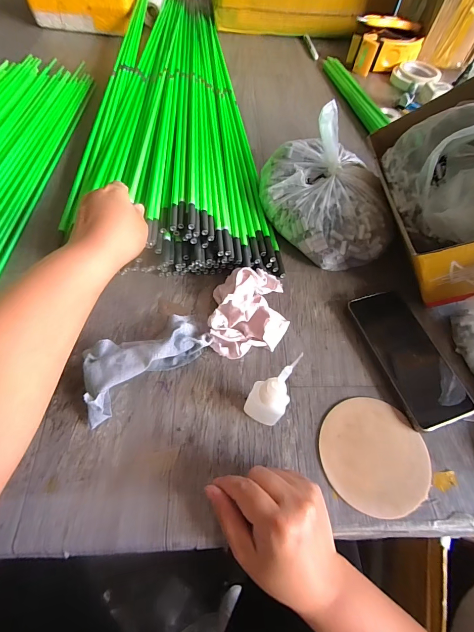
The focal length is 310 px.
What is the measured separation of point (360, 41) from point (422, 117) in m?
0.460

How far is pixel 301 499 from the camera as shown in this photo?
9.15 inches

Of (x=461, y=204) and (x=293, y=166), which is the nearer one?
(x=461, y=204)

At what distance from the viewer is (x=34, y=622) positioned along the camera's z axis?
1.225 ft

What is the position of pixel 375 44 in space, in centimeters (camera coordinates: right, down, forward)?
(29.4, -57.7, 66.1)

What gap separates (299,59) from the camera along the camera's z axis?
73.5 cm

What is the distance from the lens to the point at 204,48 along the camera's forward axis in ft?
2.194

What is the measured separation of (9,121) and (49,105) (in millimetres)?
75

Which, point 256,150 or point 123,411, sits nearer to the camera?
point 123,411

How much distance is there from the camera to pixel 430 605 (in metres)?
0.544

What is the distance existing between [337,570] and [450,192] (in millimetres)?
397

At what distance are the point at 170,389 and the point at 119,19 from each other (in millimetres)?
850

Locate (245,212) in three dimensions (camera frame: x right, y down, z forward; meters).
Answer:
(0.012, -0.145, 0.435)

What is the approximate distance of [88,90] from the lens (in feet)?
1.989

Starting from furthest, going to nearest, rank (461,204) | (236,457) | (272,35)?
1. (272,35)
2. (461,204)
3. (236,457)

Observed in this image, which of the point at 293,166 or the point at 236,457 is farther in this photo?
the point at 293,166

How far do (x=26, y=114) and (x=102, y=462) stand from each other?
0.601m

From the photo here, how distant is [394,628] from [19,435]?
12.18 inches

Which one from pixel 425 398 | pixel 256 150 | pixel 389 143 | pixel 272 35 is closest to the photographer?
pixel 389 143

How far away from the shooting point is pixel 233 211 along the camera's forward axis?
425 mm

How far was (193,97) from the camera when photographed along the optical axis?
540 mm

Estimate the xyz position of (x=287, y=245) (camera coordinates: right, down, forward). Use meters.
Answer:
(0.071, -0.098, 0.436)

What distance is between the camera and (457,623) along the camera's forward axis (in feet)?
2.098
